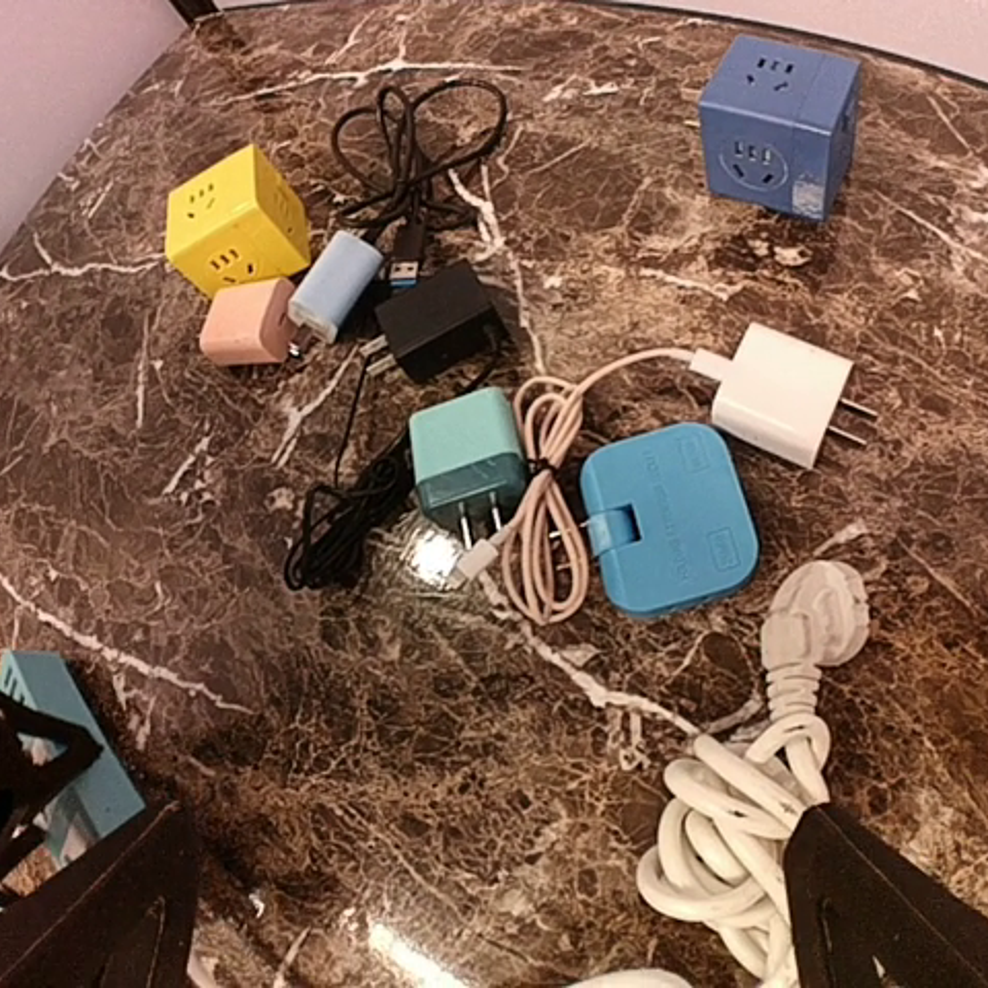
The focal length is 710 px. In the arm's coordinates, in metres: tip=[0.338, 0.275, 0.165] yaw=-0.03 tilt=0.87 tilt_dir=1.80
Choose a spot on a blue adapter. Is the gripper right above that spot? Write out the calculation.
Blue adapter: pixel (674, 544)
Spot straight below the gripper: (625, 801)
Gap right in the image ≈ 0.023 m
Gap up in the image ≈ 0.088 m
Image right, in the arm's axes = (cos(yaw), sin(yaw)) = (cos(-0.03), sin(-0.03)) = (1.000, -0.030)
Image up, in the arm's axes = (-sin(yaw), cos(yaw)) = (0.030, 1.000)
Move = gap right × image right + gap up × image up = 0.023 × (1.000, -0.030) + 0.088 × (0.030, 1.000) = (0.026, 0.087) m
Target = tip + move = (0.338, 0.275) + (0.026, 0.087) = (0.364, 0.362) m
Distance to move = √(0.026² + 0.087²) = 0.091 m
Lined up (within 0.02 m)? 0.091 ≥ 0.02, so no
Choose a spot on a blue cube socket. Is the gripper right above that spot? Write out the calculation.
Blue cube socket: pixel (781, 103)
Spot straight below the gripper: (625, 801)
Gap right in the image ≈ 0.096 m
Gap up in the image ≈ 0.251 m
Image right, in the arm's axes = (cos(yaw), sin(yaw)) = (cos(-0.03), sin(-0.03)) = (1.000, -0.030)
Image up, in the arm's axes = (-sin(yaw), cos(yaw)) = (0.030, 1.000)
Move = gap right × image right + gap up × image up = 0.096 × (1.000, -0.030) + 0.251 × (0.030, 1.000) = (0.104, 0.248) m
Target = tip + move = (0.338, 0.275) + (0.104, 0.248) = (0.442, 0.523) m
Distance to move = √(0.104² + 0.248²) = 0.269 m
Lined up (within 0.02 m)? 0.269 ≥ 0.02, so no
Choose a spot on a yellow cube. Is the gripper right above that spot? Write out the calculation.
Yellow cube: pixel (235, 221)
Spot straight below the gripper: (625, 801)
Gap right in the image ≈ -0.164 m
Gap up in the image ≈ 0.262 m
Image right, in the arm's axes = (cos(yaw), sin(yaw)) = (cos(-0.03), sin(-0.03)) = (1.000, -0.030)
Image up, in the arm's axes = (-sin(yaw), cos(yaw)) = (0.030, 1.000)
Move = gap right × image right + gap up × image up = -0.164 × (1.000, -0.030) + 0.262 × (0.030, 1.000) = (-0.156, 0.267) m
Target = tip + move = (0.338, 0.275) + (-0.156, 0.267) = (0.182, 0.542) m
Distance to move = √((-0.156)² + 0.267²) = 0.309 m
Lined up (within 0.02 m)? 0.309 ≥ 0.02, so no
